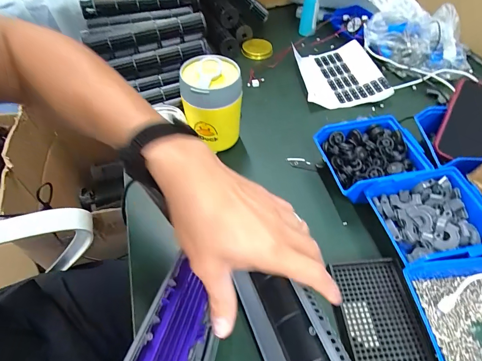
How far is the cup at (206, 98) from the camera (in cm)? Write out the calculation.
Edges: (209, 55), (215, 152)
Actual size ≈ 15.5 cm
Apparent size = √((215 - 209)² + (152 - 55)²) = 97 px
Focal length ≈ 300 px
Distance from the camera = focal length · actual size / apparent size = 300 · 15.5 / 97 = 47.9 cm
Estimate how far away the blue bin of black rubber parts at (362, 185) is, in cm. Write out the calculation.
Edges: (330, 173), (410, 133)
Actual size ≈ 13.7 cm
Apparent size = √((410 - 330)² + (173 - 133)²) = 89 px
Distance from the camera = focal length · actual size / apparent size = 300 · 13.7 / 89 = 46.2 cm
